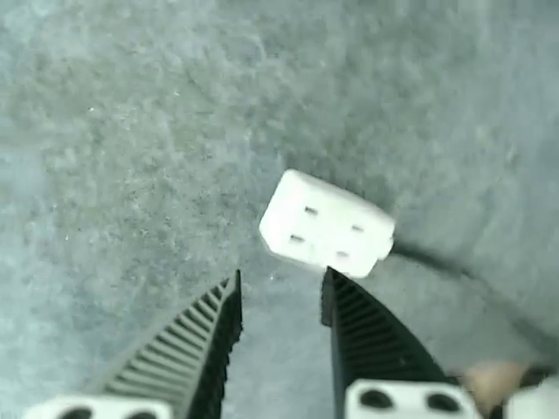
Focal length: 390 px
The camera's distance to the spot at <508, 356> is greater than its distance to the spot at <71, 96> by 6.1cm.
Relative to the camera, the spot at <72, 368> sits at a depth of 18.8cm.
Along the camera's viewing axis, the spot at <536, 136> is 17.0cm out.
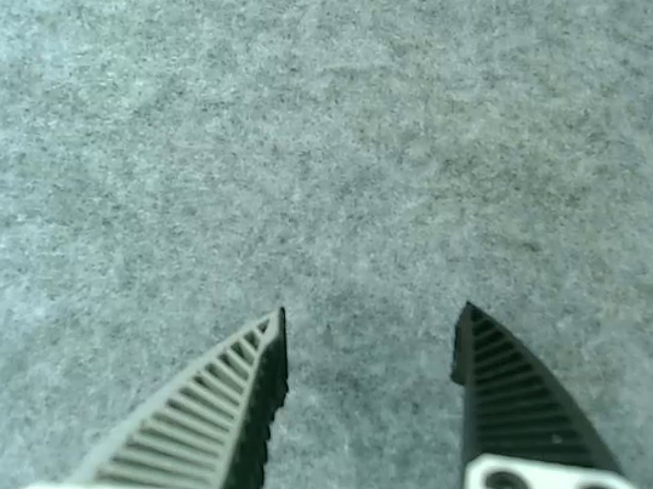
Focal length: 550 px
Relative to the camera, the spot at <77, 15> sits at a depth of 19.3cm.
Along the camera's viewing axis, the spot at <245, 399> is 9.8cm out.
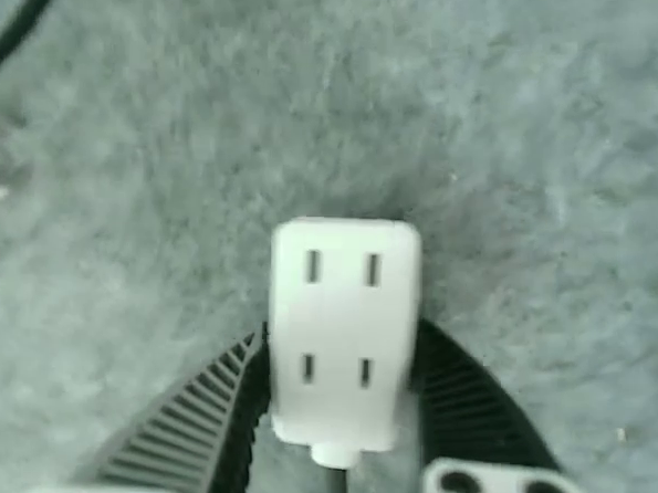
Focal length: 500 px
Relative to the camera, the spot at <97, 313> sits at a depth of 12.4cm.
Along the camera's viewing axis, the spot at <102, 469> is 8.0cm out.
